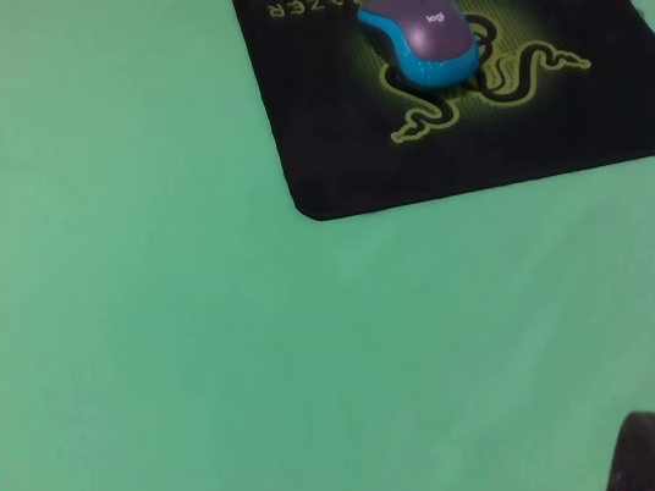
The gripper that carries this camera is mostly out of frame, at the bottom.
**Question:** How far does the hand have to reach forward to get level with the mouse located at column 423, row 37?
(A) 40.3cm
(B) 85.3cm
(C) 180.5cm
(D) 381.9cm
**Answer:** (A)

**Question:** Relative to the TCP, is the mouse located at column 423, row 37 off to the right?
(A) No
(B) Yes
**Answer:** (B)

